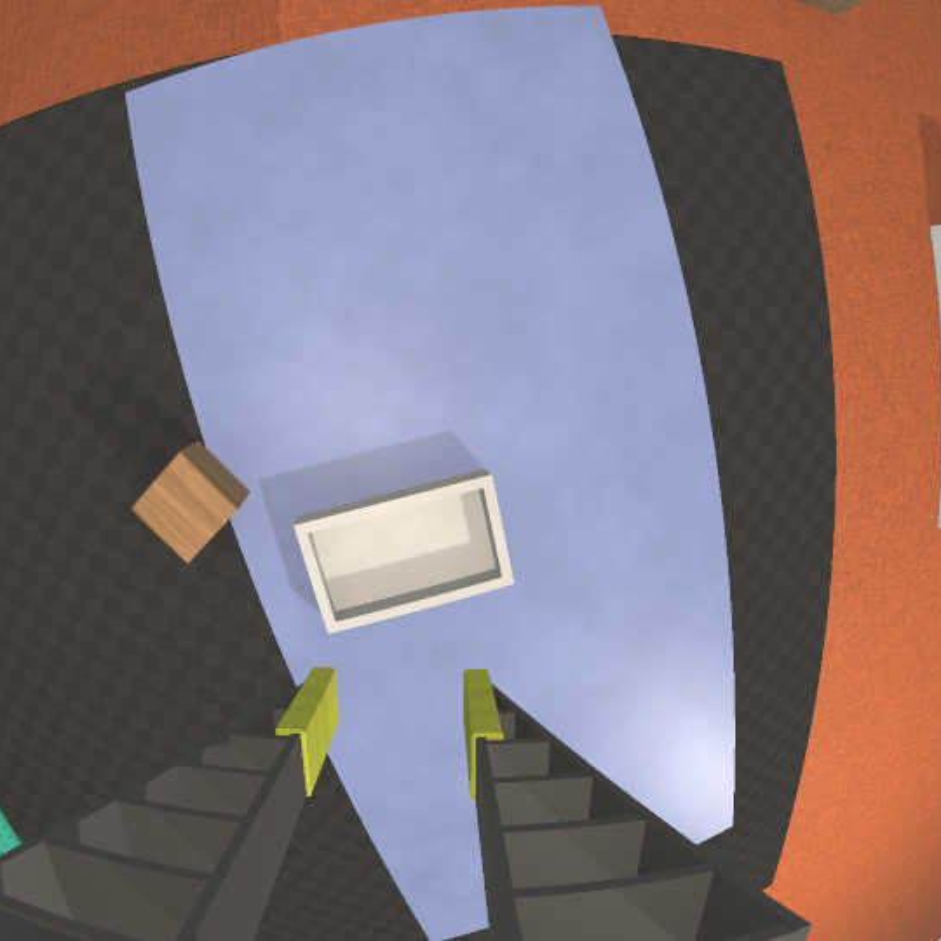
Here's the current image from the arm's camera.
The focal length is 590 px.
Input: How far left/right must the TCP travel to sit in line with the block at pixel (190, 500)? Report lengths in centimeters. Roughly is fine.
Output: Left 11 cm
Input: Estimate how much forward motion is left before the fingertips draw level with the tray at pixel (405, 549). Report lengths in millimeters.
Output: About 180 mm
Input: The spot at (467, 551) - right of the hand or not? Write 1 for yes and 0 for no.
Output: 1
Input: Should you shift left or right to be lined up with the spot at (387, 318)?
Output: Left
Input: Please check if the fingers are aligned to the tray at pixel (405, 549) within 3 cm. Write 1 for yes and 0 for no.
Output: 1
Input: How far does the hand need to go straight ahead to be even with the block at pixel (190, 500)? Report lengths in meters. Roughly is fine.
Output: About 0.12 m
